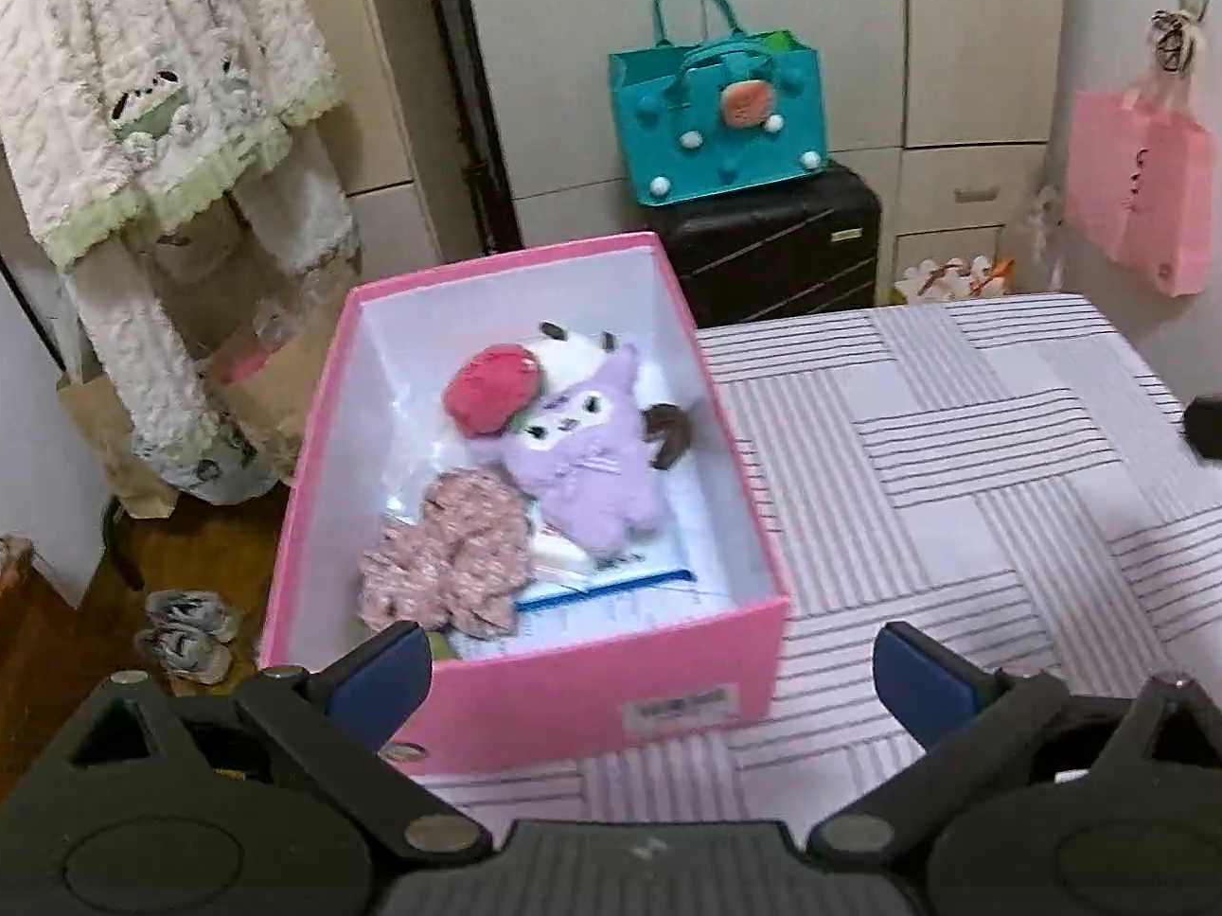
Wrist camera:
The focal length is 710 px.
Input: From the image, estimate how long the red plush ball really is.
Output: Lengthwise, the red plush ball comes in at around 2 in.
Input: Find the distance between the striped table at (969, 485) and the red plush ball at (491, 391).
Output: Going straight from the striped table to the red plush ball covers 11 in.
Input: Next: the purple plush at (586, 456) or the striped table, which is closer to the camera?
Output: In the depth comparison of the purple plush at (586, 456) and the striped table, the closer one is the purple plush.
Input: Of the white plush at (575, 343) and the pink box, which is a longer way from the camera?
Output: Given the white plush at (575, 343) and the pink box, the farther one from the lens is the white plush.
